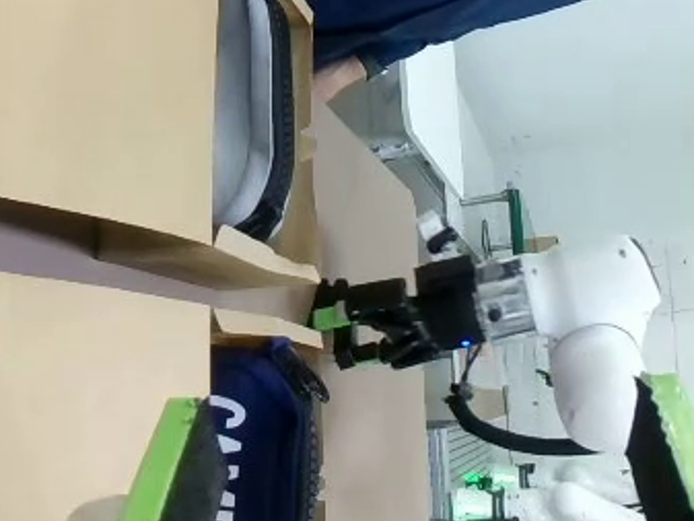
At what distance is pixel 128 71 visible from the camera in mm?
382

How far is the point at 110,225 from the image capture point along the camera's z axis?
441 millimetres

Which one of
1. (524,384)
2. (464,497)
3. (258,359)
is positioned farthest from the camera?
(524,384)

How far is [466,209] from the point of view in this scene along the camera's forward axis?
2.319 meters

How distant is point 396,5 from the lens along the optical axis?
2.605 feet

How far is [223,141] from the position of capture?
1.699 ft

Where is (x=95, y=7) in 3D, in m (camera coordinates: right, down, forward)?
(-0.136, -0.131, 0.365)

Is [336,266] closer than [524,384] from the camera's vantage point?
Yes

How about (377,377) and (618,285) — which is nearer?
(618,285)

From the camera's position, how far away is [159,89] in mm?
402

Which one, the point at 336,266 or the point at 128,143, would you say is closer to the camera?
the point at 128,143

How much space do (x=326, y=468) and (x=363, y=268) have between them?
290 millimetres

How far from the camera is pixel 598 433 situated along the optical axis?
68.7 centimetres

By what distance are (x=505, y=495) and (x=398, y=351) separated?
171.0 centimetres

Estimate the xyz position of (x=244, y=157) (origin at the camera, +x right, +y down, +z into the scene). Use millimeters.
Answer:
(-76, -74, 537)

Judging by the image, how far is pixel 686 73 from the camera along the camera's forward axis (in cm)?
305.4

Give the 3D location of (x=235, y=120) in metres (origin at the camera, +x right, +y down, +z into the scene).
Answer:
(-0.082, -0.100, 0.530)

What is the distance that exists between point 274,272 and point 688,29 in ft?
9.317

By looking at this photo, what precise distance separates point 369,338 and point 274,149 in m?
0.308

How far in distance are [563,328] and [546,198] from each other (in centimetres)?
310.8

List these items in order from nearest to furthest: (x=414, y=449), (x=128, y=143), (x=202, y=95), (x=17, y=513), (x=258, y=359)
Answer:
(x=17, y=513) → (x=128, y=143) → (x=202, y=95) → (x=258, y=359) → (x=414, y=449)

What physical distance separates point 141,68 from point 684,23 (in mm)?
2901

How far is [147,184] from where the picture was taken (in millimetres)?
390
